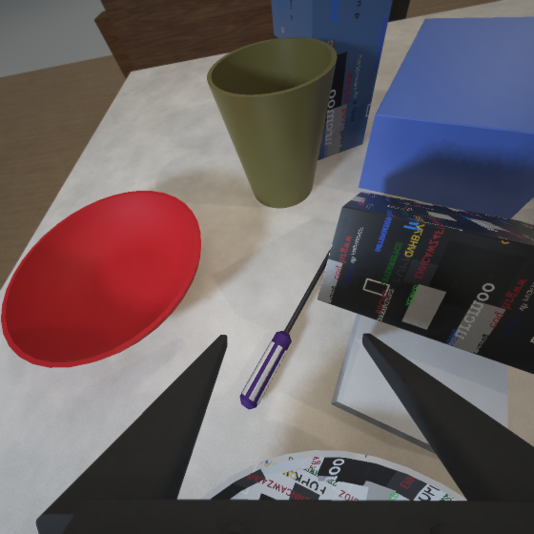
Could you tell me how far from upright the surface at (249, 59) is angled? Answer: 8 degrees
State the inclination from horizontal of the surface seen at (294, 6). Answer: 90 degrees
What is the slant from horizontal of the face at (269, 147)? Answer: 83 degrees
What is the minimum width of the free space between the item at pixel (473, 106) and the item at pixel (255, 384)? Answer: 0.080 metres
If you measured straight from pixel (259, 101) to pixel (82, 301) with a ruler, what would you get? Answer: 0.200 metres
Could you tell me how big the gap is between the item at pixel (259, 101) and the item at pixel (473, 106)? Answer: 0.034 metres
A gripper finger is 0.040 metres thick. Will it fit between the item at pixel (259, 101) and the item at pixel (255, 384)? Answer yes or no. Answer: yes
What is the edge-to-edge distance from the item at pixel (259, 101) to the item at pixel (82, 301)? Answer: 0.056 metres
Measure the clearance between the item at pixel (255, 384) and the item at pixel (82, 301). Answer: 0.063 metres
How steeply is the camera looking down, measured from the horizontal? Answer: 58 degrees
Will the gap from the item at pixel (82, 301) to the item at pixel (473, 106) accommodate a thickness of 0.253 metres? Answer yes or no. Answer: no
